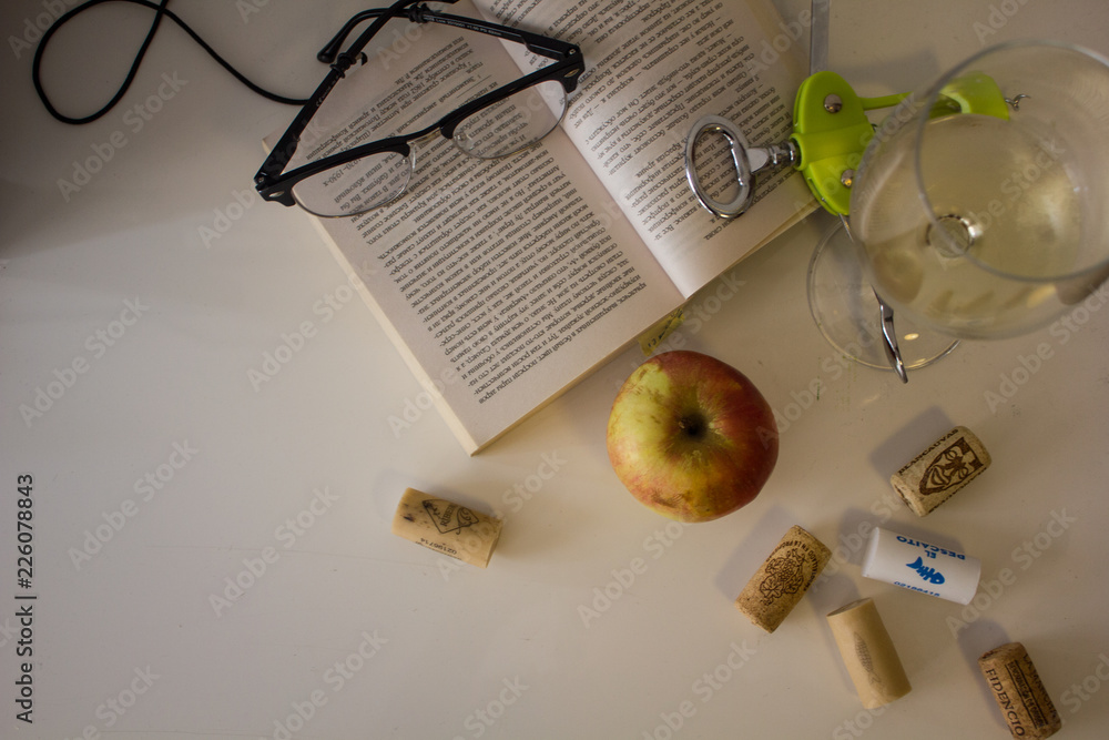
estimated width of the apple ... 6.4 cm
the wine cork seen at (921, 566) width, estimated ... 1.9 cm
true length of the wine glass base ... 6.2 cm
